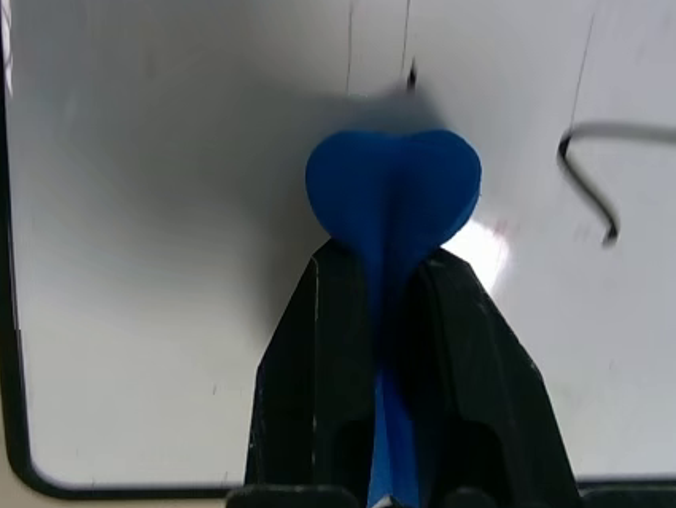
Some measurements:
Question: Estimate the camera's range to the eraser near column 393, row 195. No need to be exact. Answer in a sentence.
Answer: The estimated depth of the eraser near column 393, row 195 from the camera is 0.11 meters.

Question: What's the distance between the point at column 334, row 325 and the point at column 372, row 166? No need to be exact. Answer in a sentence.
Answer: Measured in 3D, the distance from the point at column 334, row 325 to the point at column 372, row 166 is 0.03 meters.

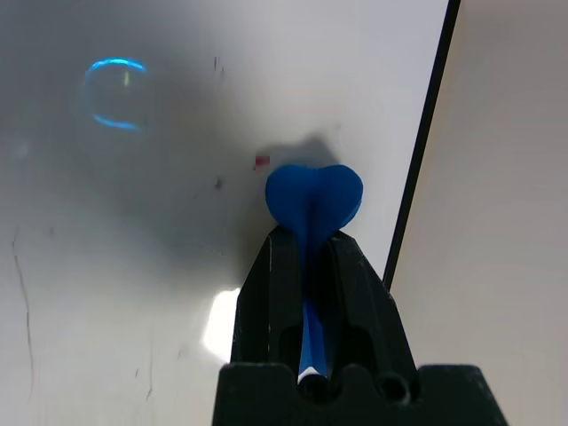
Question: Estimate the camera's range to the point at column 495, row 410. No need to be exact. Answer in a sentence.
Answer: The estimated depth of the point at column 495, row 410 from the camera is 0.06 meters.

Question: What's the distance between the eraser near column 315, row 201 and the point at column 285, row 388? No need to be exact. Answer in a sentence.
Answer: Measured in 3D, the distance from the eraser near column 315, row 201 to the point at column 285, row 388 is 0.07 meters.

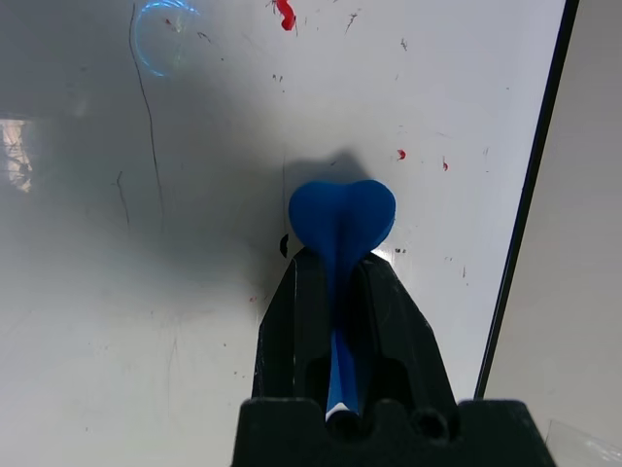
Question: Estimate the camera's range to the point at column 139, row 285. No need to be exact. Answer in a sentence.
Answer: The estimated depth of the point at column 139, row 285 from the camera is 0.13 meters.

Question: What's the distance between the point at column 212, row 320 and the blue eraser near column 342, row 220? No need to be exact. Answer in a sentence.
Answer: Measured in 3D, the distance from the point at column 212, row 320 to the blue eraser near column 342, row 220 is 0.06 meters.

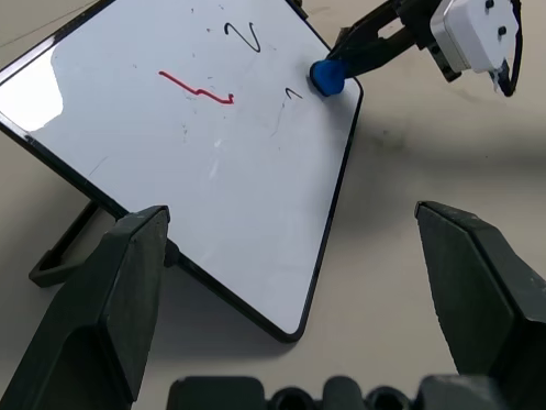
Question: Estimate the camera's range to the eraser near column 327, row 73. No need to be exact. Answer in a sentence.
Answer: The estimated depth of the eraser near column 327, row 73 from the camera is 0.38 meters.

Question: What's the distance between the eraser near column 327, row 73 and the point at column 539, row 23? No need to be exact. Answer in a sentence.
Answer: Measured in 3D, the distance from the eraser near column 327, row 73 to the point at column 539, row 23 is 0.37 meters.

